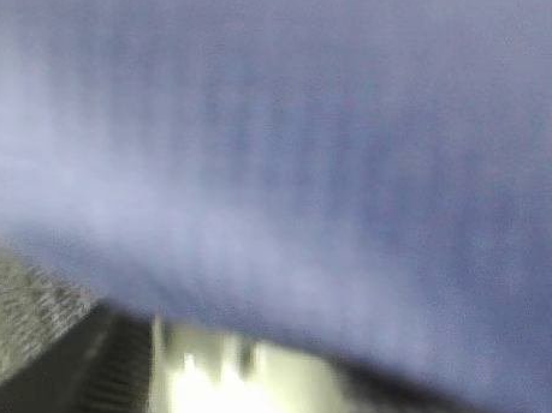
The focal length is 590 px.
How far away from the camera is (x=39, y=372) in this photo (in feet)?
0.268

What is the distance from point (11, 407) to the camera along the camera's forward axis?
0.241 ft

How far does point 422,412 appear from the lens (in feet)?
0.256

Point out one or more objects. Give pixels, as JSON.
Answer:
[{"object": "lunch box", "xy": [241, 412]}]

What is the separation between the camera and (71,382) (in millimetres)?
79

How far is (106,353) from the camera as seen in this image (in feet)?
0.283

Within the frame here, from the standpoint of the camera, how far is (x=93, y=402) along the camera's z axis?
0.075 metres

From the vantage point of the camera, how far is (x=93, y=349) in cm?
8.7

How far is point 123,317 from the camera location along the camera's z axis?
0.096m
